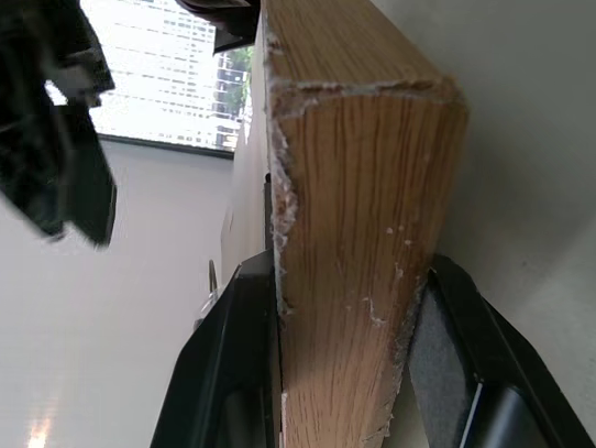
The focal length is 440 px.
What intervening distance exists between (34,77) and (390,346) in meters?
0.143

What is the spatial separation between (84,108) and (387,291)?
5.89 inches

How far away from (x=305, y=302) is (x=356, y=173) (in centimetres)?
2.4

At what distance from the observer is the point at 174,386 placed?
2.49 inches

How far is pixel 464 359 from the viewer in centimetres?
6.4

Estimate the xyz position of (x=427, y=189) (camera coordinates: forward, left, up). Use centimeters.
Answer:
(6.6, -2.0, 0.5)

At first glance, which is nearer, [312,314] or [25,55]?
[312,314]

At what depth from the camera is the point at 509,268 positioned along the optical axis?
7.8 centimetres

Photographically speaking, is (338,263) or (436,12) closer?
(338,263)

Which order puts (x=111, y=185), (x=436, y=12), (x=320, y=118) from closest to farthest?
1. (x=320, y=118)
2. (x=436, y=12)
3. (x=111, y=185)

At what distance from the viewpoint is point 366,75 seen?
0.064 meters

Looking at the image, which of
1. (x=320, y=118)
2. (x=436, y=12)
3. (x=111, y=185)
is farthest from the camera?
(x=111, y=185)

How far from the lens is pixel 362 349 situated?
0.276 feet

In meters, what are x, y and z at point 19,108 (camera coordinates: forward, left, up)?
(0.144, 0.091, 0.038)

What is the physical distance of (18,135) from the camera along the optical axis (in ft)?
0.474

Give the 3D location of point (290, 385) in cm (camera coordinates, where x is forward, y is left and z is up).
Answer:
(9.0, 0.1, -3.4)

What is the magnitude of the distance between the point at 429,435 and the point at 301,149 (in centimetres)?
5.8

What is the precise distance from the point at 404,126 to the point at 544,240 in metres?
0.034

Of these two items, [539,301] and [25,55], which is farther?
[25,55]

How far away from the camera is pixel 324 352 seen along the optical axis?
84 mm

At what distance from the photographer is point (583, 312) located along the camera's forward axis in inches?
2.73

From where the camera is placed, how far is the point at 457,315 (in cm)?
7.0
